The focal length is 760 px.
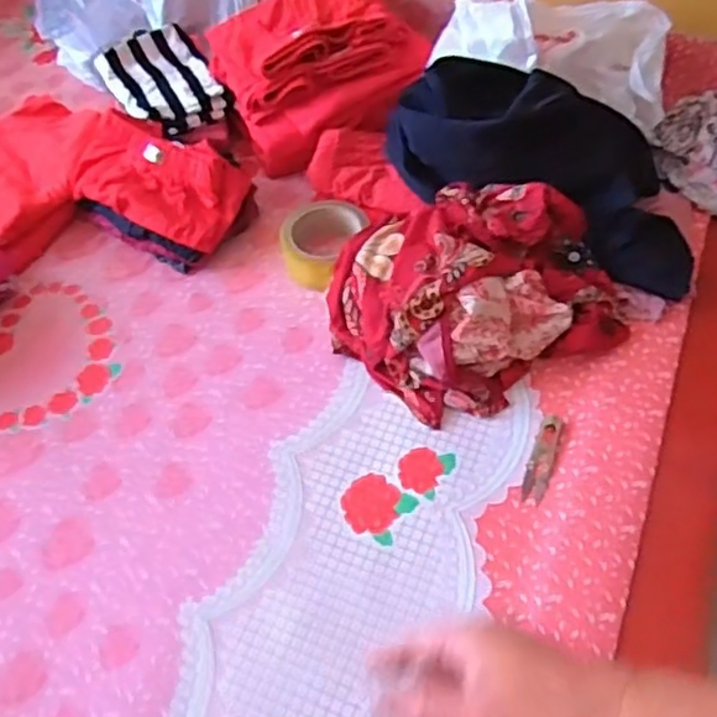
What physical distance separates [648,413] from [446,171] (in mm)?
323

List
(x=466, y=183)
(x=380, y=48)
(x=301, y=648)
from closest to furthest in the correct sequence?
(x=301, y=648) → (x=466, y=183) → (x=380, y=48)

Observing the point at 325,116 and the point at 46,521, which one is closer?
the point at 46,521

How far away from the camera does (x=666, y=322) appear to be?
777 mm

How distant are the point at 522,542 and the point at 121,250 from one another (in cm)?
56.8

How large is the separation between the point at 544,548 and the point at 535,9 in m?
0.576

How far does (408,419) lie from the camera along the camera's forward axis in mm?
745

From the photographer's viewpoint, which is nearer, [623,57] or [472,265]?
[472,265]

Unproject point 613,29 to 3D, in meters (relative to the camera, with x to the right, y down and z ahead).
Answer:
(0.279, -0.360, 0.832)

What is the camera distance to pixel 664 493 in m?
0.673

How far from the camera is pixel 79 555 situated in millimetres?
689

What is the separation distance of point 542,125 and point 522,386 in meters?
0.260

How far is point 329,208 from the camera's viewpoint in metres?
0.853

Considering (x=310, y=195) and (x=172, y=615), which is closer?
(x=172, y=615)

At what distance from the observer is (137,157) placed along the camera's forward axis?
869mm

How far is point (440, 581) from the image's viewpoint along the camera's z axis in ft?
2.139

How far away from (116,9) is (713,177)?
2.628 ft

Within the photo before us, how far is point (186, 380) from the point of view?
78.4 centimetres

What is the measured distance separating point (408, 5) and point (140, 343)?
22.85 inches

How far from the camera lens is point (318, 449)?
2.402ft

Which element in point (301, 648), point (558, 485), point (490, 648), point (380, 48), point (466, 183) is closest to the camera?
point (490, 648)

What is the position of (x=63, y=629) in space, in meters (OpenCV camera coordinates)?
(-0.252, 0.232, 0.650)

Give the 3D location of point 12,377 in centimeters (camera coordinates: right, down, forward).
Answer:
(-36.7, 2.0, 80.7)
